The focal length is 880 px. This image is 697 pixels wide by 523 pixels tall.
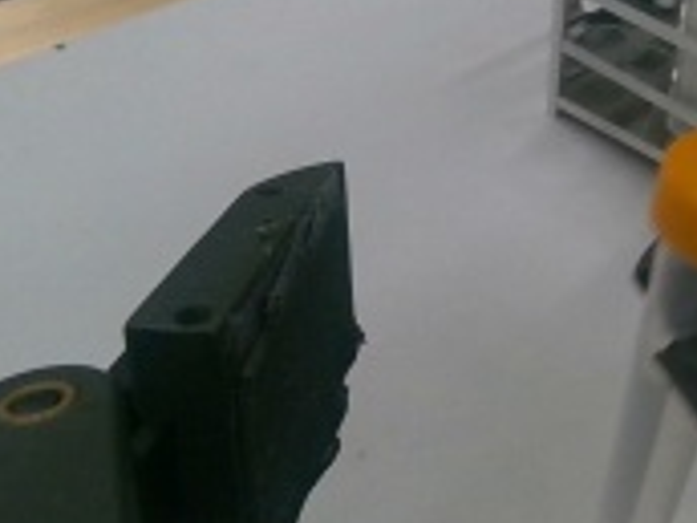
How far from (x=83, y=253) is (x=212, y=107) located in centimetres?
9.7

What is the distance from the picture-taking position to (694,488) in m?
0.259

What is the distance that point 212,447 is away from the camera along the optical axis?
0.076m

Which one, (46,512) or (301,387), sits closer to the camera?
(46,512)

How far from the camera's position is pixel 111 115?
420 millimetres

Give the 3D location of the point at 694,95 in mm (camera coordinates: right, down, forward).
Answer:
(134, -64, 321)

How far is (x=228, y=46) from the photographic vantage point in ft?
1.490

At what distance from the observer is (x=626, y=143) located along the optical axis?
372mm

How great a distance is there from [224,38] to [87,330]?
19.0 centimetres

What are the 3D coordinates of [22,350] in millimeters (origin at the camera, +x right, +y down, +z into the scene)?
(-107, 29, 327)

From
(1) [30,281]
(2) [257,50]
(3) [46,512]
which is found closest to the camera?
(3) [46,512]

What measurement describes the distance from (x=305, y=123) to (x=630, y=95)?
0.145 meters

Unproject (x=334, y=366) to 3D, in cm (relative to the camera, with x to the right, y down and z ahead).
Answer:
(-0.1, 1.1, 9.7)

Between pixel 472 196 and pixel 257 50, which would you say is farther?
pixel 257 50

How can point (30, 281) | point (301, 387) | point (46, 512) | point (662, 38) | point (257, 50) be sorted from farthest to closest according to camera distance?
point (257, 50) > point (30, 281) > point (662, 38) > point (301, 387) > point (46, 512)

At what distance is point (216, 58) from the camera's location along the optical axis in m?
0.447

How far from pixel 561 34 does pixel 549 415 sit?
167 millimetres

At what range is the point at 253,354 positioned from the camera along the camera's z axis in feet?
0.252

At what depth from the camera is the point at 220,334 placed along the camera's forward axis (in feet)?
0.239

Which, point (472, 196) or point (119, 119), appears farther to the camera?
point (119, 119)

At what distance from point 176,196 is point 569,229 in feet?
0.523

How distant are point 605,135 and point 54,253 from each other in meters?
0.229

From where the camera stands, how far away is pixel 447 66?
0.427 m
